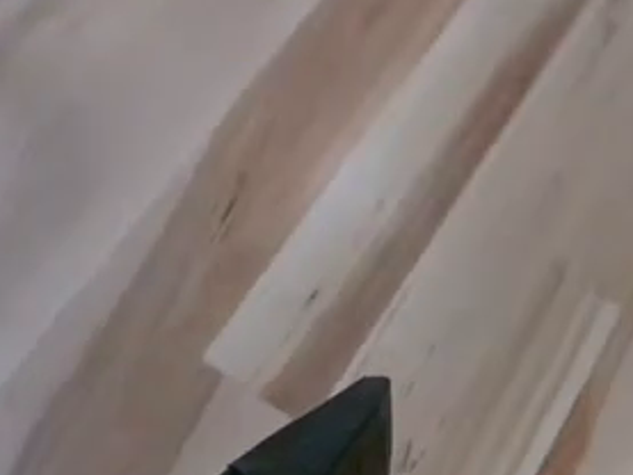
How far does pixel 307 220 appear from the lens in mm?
277

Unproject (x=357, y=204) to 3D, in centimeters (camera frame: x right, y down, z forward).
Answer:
(1.6, -1.2, 28.2)

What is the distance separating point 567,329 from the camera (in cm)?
28.9

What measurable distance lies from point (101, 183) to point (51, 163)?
16 mm

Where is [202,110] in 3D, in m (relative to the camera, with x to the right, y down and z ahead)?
(-0.038, -0.044, 0.277)

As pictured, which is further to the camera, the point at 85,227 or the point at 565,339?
the point at 565,339

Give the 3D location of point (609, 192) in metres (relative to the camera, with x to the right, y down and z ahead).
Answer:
(0.125, -0.020, 0.305)

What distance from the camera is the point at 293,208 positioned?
10.89 inches

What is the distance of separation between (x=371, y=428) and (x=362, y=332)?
0.184m

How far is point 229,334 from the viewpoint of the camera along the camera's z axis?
0.265 meters

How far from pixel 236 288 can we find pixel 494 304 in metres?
0.098

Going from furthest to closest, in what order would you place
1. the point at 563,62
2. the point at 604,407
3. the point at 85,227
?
the point at 563,62 > the point at 604,407 > the point at 85,227

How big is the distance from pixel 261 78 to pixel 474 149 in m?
0.085

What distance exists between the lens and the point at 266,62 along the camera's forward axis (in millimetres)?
285

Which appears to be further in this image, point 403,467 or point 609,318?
point 609,318

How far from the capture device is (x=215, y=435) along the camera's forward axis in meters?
0.258

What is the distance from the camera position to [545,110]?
305 mm

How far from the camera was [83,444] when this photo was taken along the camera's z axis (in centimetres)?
25.0

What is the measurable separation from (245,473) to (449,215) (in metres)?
0.223

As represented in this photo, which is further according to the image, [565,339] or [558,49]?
[558,49]

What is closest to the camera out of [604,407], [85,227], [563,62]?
[85,227]

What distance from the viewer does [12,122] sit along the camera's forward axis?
0.869ft

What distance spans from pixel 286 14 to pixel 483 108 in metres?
0.083
